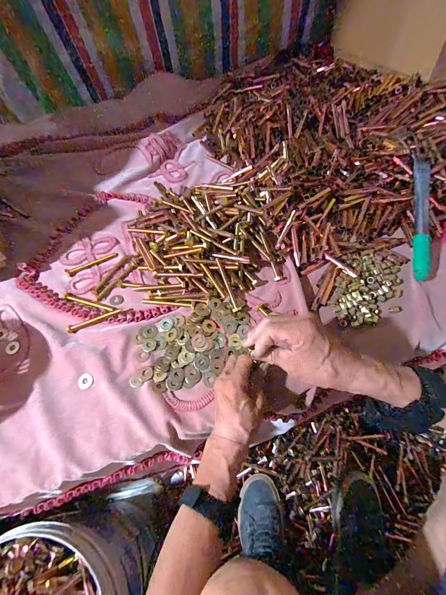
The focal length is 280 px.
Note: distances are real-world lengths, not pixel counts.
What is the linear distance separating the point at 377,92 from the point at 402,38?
0.663 ft

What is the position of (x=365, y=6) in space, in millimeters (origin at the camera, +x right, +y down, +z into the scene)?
(404, -828, 796)

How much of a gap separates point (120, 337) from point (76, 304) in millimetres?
120

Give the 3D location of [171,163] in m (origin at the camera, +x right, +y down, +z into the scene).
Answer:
(-0.133, -0.347, 0.728)

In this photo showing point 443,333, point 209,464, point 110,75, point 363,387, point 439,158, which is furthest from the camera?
point 110,75

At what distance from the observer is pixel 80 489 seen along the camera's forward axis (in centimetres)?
49.0

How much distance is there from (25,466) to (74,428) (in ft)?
0.28

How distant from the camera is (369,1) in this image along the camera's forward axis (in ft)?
2.57

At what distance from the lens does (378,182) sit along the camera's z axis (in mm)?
611

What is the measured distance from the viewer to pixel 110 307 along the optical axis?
535 mm

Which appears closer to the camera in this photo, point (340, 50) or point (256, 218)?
point (256, 218)

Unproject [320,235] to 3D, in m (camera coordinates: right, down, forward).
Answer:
(0.198, -0.127, 0.571)

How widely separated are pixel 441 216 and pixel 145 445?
0.71 metres

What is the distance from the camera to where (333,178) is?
2.038ft

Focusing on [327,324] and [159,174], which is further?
[159,174]

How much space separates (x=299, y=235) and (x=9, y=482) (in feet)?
2.12

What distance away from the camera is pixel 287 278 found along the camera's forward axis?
55.4cm

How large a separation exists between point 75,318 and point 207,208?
0.34 m

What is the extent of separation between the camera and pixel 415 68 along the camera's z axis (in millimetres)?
728

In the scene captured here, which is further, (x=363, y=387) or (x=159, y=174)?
(x=159, y=174)

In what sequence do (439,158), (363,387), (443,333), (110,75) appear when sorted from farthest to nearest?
(110,75) → (439,158) → (443,333) → (363,387)

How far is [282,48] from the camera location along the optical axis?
0.89 meters

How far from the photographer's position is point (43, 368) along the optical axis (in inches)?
19.44
